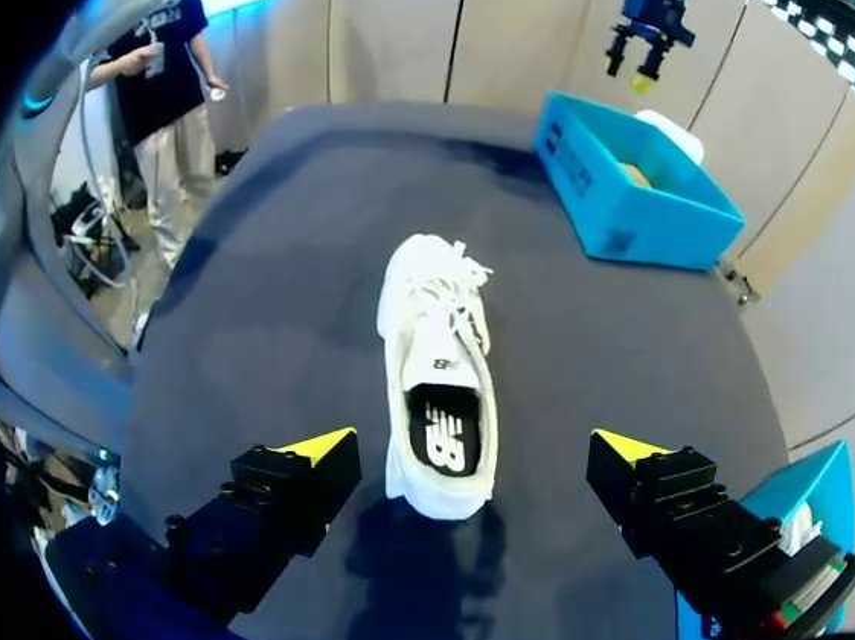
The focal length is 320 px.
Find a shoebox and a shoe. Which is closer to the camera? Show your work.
Shoebox: pixel (645, 206), depth: about 37.2 cm
Shoe: pixel (442, 450), depth: about 24.3 cm
Comparison: 24.3 < 37.2
Closer: shoe
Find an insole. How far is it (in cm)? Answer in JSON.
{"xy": [445, 412], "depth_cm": 26.2}
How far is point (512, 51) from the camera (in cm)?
115.4
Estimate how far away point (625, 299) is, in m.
0.426
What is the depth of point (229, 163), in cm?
157.6
